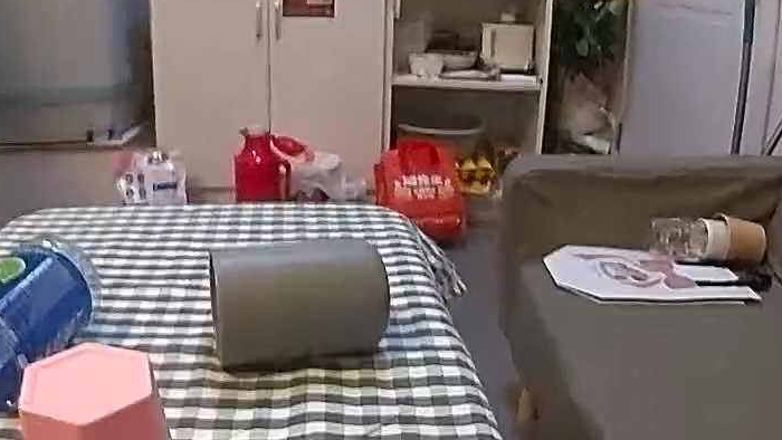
Going to the bottle @ (32,302) after the grey cylinder @ (299,302), would the gripper head right or left?
1: left 2: right
1
If the grey cylinder @ (299,302) were nudged slightly to the right in the image, would the gap between it and the bottle @ (32,302) in the photo shrink?
1: no 2: yes
1
